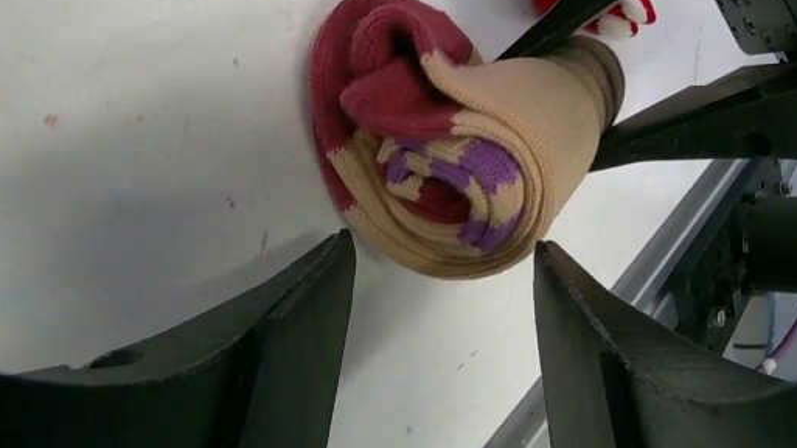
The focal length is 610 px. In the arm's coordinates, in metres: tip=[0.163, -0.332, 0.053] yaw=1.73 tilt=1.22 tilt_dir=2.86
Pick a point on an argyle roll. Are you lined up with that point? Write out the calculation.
Argyle roll: at (454, 156)
Going straight down, the gripper lands at: (337, 252)
Error right in the picture ≈ -0.001 m
Error up in the picture ≈ 0.023 m
Picture right, in the arm's axes = (cos(yaw), sin(yaw)) = (cos(1.73), sin(1.73)) = (-0.159, 0.987)
Picture up, in the arm's axes = (-sin(yaw), cos(yaw)) = (-0.987, -0.159)
Move = error right × picture right + error up × picture up = -0.001 × (-0.159, 0.987) + 0.023 × (-0.987, -0.159) = (-0.023, -0.005) m
Target = tip + move = (0.163, -0.332) + (-0.023, -0.005) = (0.140, -0.337) m
Length of the move = √((-0.023)² + (-0.005)²) = 0.024 m
Lined up (within 0.02 m)? 0.024 ≥ 0.02, so no
